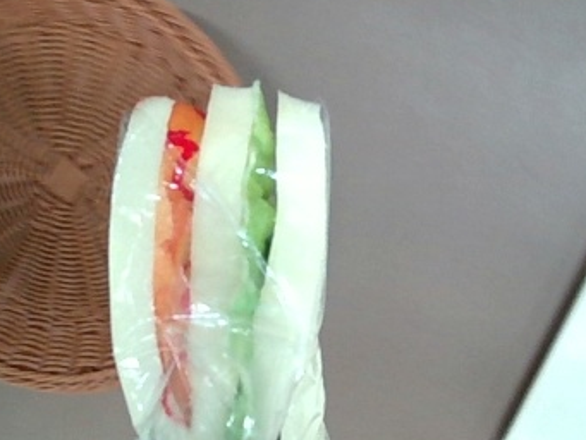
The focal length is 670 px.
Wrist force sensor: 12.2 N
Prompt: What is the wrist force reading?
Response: 12.2 N

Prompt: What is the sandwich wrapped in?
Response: plastic

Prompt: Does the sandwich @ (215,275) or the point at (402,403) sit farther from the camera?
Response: The point at (402,403).

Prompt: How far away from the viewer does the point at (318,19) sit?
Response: About 46.7 cm.

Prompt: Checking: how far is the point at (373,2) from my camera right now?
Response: About 46.3 cm.

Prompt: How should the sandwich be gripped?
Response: gently, without squashing it

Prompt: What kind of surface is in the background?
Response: a plain grey surface

